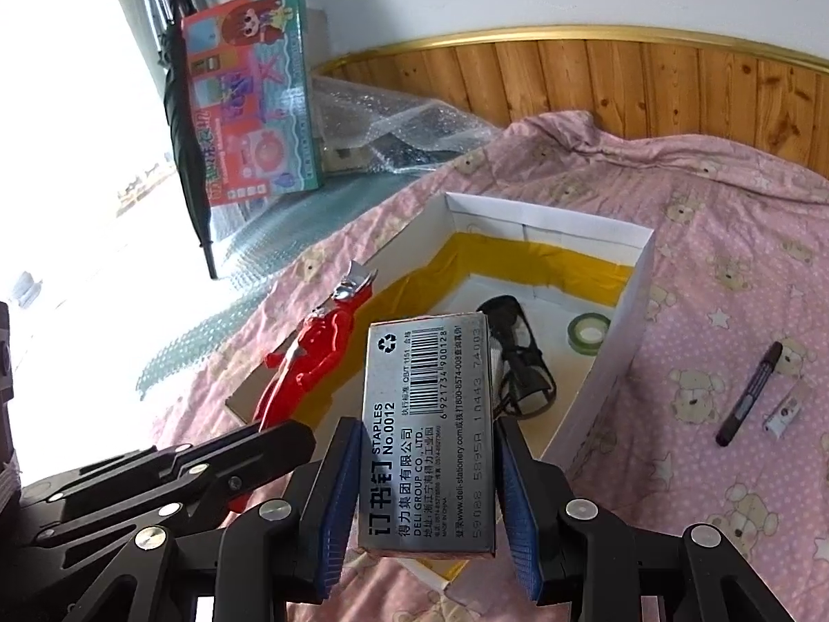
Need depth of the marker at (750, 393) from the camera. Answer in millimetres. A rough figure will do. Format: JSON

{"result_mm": 289}

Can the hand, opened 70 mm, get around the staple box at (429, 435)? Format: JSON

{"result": true}

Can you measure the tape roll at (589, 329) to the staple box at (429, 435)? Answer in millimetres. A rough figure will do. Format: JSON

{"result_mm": 333}

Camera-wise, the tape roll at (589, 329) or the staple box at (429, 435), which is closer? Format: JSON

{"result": "staple box"}

